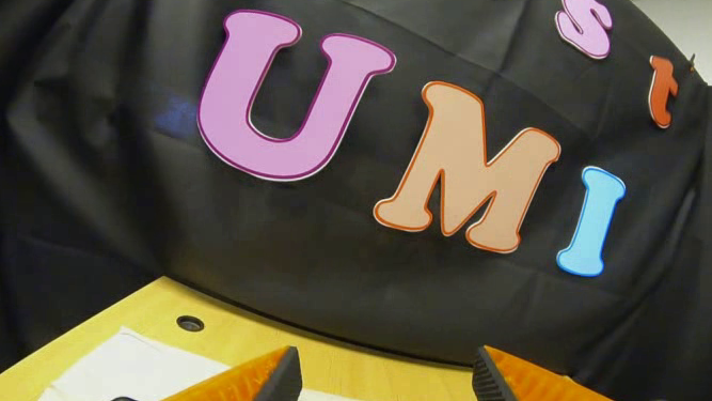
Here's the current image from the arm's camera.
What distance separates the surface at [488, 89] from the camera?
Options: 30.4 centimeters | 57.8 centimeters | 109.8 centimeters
57.8 centimeters
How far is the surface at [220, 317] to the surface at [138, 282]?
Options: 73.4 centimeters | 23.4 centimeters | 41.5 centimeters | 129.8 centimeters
23.4 centimeters
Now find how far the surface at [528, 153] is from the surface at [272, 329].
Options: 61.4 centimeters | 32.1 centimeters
61.4 centimeters
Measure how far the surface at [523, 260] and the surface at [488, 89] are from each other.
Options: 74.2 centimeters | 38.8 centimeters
38.8 centimeters
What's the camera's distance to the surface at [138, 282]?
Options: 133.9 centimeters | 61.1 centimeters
61.1 centimeters
